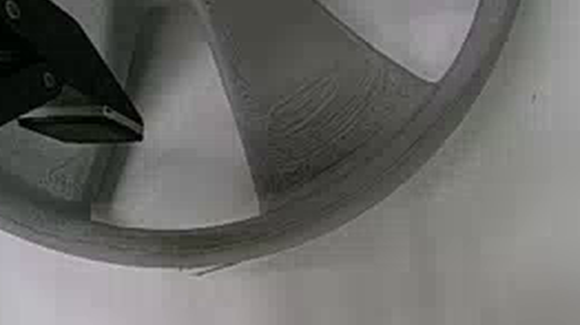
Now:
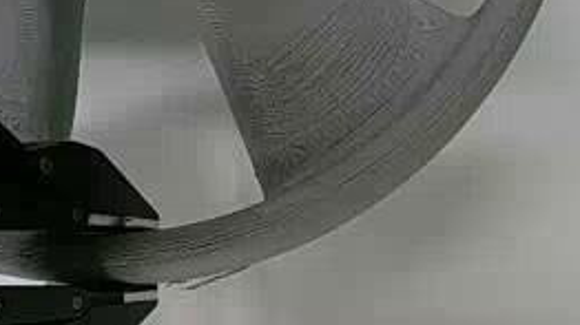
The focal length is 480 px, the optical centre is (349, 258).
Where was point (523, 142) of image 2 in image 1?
out of view
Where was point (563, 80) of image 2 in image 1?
out of view
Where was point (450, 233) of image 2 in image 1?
out of view
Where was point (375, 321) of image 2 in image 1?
out of view
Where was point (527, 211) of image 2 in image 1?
out of view
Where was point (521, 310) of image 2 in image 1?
out of view
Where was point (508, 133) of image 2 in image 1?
out of view
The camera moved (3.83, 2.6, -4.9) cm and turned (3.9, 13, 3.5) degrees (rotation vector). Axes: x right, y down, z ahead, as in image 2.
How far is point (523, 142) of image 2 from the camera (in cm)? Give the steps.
In image 1: out of view, so can't triangulate
Depth ≈ 33.0 cm
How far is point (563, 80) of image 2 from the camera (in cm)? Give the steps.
In image 1: out of view, so can't triangulate
Depth ≈ 34.0 cm
